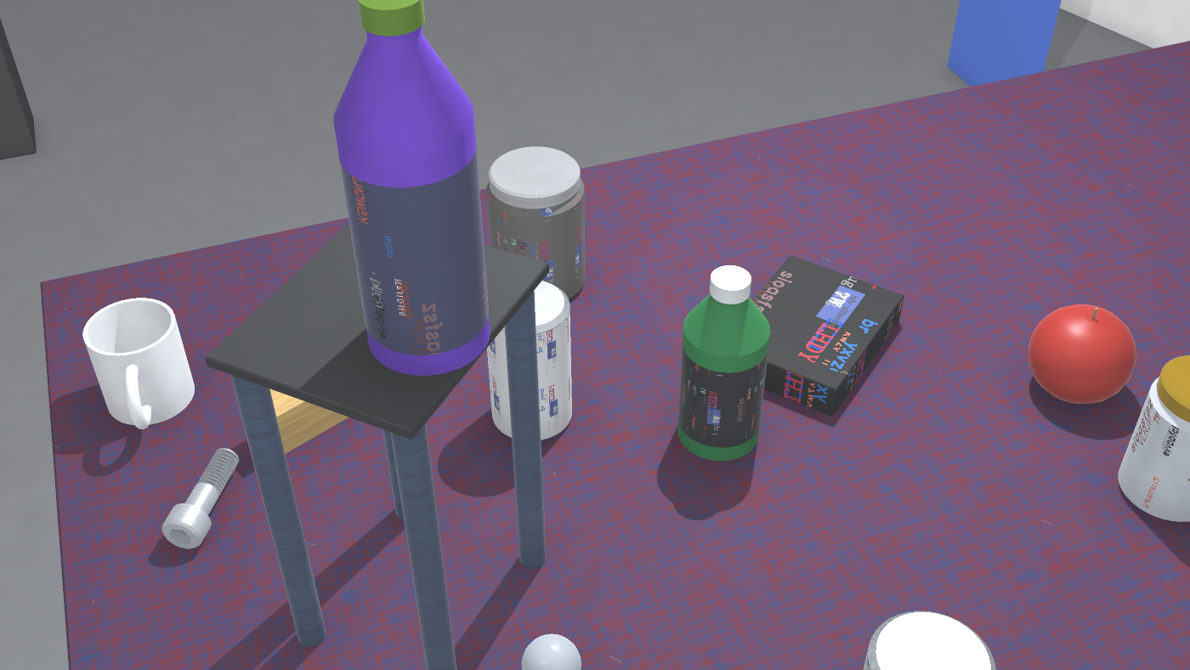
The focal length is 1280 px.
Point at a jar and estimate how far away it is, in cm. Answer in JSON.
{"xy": [540, 212], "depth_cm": 109.8}
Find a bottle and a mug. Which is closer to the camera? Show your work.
Bottle: pixel (412, 197), depth ≈ 62.7 cm
Mug: pixel (143, 372), depth ≈ 102.3 cm
Comparison: 62.7 < 102.3
Closer: bottle
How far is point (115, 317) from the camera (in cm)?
106.0
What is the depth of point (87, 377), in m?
1.102
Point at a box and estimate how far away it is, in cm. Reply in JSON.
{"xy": [822, 332], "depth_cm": 109.5}
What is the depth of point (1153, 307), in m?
1.168
